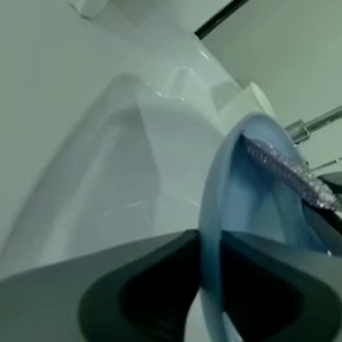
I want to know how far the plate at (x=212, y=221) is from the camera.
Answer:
~10.5 cm
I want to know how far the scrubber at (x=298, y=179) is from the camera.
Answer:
~13.7 cm
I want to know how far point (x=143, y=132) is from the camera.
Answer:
~29.7 cm
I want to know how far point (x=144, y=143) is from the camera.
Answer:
~30.8 cm
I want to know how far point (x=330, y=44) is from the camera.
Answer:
~34.5 cm
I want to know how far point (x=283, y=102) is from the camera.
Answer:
~48.8 cm
